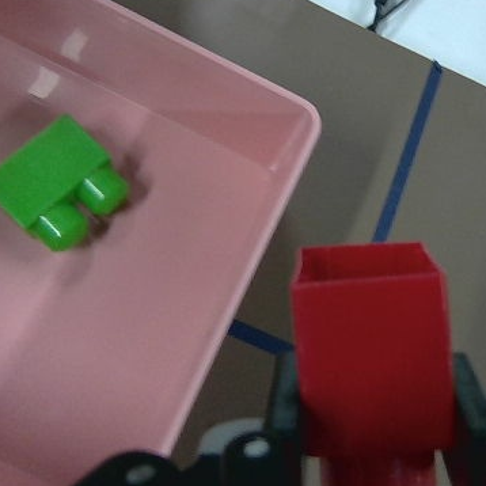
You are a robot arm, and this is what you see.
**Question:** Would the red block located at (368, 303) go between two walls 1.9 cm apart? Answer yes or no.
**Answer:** No.

